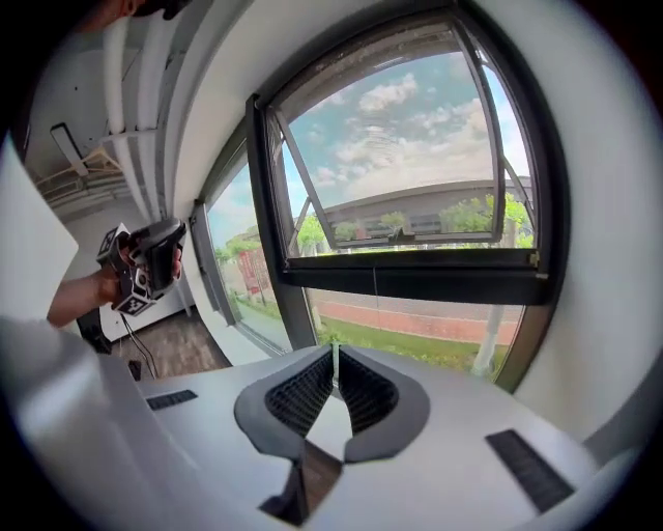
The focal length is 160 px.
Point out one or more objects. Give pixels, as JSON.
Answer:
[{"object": "thin cord", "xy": [374, 282]}, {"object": "window", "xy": [414, 175]}]

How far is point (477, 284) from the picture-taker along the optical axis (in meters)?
0.287

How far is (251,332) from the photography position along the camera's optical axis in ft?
4.684

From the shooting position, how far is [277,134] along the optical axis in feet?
1.745

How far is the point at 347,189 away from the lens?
486mm

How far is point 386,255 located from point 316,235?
298mm

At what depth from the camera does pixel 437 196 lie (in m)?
0.353

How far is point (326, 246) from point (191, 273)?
8.739ft

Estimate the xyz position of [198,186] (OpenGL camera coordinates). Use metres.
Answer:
(-1.408, 0.841, -1.199)

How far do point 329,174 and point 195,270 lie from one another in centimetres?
270.5

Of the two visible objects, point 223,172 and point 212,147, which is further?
point 223,172

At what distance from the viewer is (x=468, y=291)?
30.0 centimetres

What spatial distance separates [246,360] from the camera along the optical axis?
1.148 m

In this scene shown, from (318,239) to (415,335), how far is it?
52.0cm

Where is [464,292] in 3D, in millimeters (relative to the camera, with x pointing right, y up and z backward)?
(307, -60, -307)

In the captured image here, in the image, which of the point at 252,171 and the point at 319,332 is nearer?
the point at 252,171

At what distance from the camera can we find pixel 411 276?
0.382 metres
